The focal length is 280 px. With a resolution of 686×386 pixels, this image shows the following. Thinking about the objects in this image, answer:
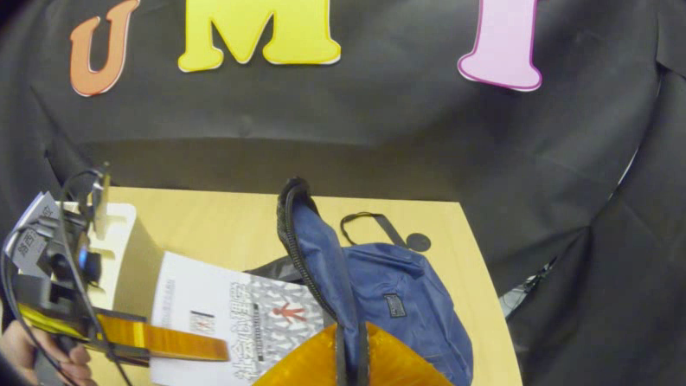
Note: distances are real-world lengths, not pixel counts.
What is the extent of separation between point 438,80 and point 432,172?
21.3 centimetres

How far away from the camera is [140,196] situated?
0.56 metres

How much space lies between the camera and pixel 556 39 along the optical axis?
298 millimetres

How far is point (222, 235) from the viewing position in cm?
48.8

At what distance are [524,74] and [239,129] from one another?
0.51m

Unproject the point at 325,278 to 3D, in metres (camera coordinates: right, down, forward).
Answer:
(-0.011, 0.058, 0.161)

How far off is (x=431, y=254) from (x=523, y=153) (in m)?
0.29

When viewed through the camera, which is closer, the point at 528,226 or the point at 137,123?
the point at 137,123

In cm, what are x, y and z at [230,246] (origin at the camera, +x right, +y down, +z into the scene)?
(-20.4, 10.7, 46.9)

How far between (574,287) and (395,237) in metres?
0.55

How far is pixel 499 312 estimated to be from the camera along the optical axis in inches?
14.66

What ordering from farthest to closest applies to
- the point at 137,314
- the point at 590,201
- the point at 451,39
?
the point at 590,201 > the point at 451,39 > the point at 137,314

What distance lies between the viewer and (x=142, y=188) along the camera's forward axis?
1.927 feet

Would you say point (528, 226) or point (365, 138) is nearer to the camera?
point (365, 138)

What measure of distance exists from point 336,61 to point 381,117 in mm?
130

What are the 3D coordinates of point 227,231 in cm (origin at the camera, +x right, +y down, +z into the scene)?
(-22.1, 8.1, 49.6)

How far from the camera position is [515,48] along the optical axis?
0.32m

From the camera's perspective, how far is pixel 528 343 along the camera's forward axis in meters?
0.64

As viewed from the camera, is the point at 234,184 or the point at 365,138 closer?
the point at 365,138

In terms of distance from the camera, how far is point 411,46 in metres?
0.37

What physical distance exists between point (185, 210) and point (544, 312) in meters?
1.03

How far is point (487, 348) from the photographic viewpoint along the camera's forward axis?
0.32m

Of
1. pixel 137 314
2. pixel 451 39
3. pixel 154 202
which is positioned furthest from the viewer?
pixel 154 202
